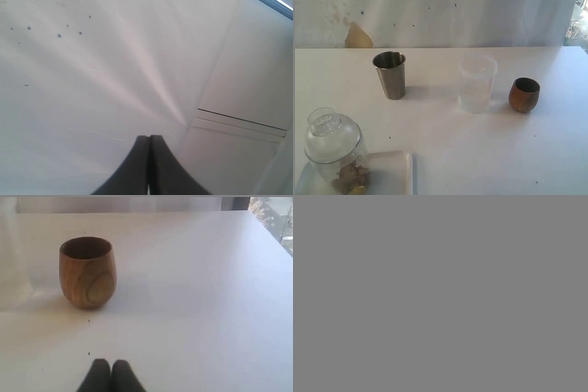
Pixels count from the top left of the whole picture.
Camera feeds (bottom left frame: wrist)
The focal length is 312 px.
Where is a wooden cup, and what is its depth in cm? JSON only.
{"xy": [87, 272], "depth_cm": 41.2}
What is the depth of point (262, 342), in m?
0.398
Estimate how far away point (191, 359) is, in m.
0.375
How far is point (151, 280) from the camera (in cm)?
52.3
